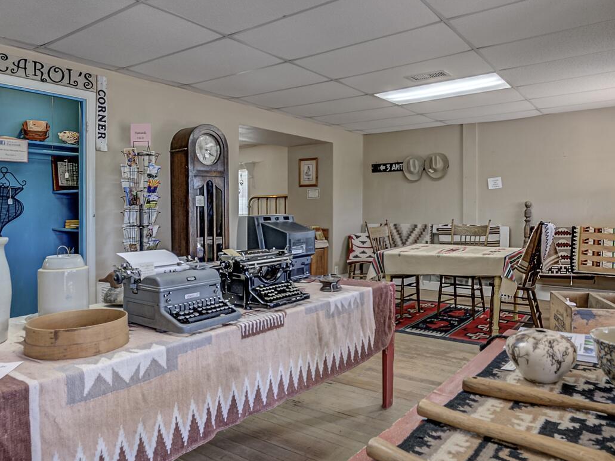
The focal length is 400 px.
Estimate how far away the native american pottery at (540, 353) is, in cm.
112.0
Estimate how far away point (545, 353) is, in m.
1.05
